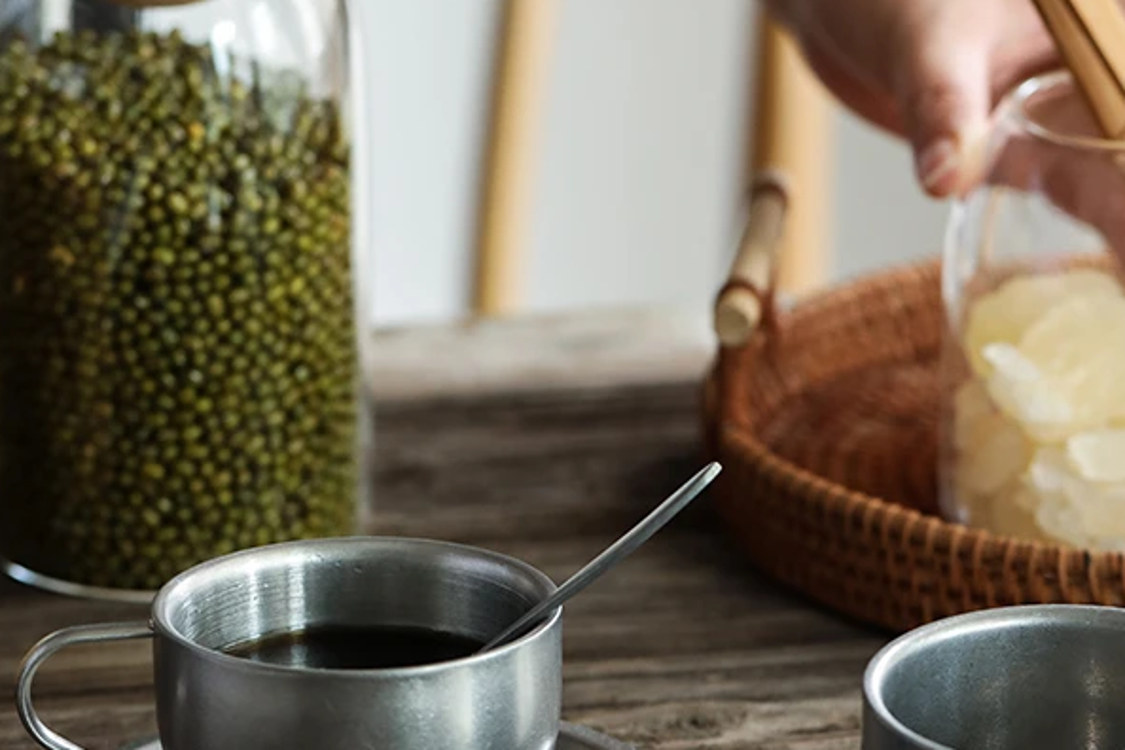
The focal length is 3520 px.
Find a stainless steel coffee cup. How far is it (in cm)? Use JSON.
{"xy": [343, 732], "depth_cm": 72.5}
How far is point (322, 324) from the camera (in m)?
0.931
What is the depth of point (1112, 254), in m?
0.971
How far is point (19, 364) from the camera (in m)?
0.916
